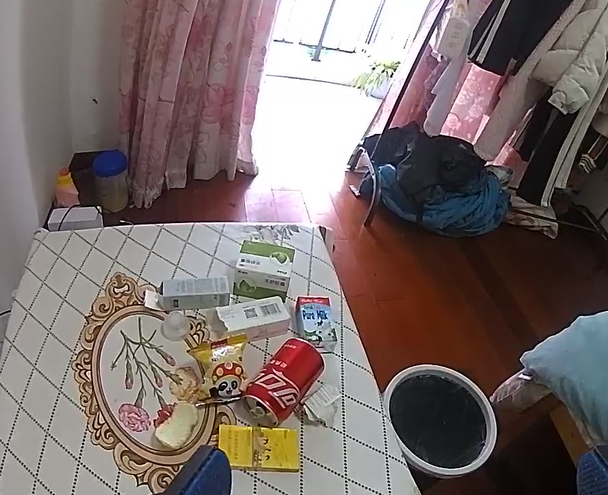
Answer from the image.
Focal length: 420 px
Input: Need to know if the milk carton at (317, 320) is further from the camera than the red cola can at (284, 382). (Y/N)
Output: Y
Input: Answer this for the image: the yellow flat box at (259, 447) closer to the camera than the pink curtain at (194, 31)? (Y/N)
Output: Y
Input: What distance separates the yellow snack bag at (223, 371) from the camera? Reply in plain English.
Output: In this image, the depth of the yellow snack bag at (223, 371) is roughly 50cm.
